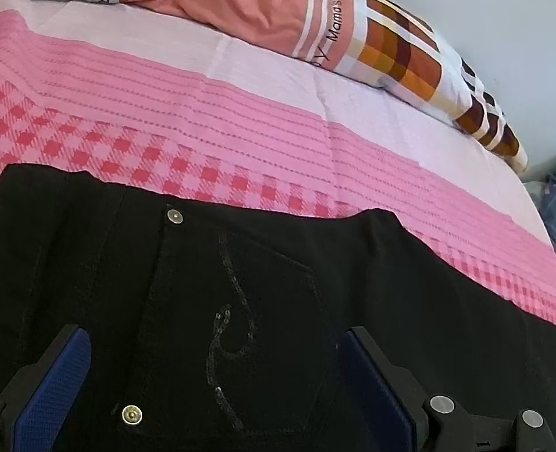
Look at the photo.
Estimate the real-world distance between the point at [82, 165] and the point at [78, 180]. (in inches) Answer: 2.6 inches
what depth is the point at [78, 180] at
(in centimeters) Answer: 17.1 centimeters
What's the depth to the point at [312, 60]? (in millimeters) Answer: 484 millimeters
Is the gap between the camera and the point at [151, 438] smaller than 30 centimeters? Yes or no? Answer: yes
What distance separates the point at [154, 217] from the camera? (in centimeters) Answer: 18.4 centimeters
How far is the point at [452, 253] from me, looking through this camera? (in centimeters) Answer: 36.4 centimeters
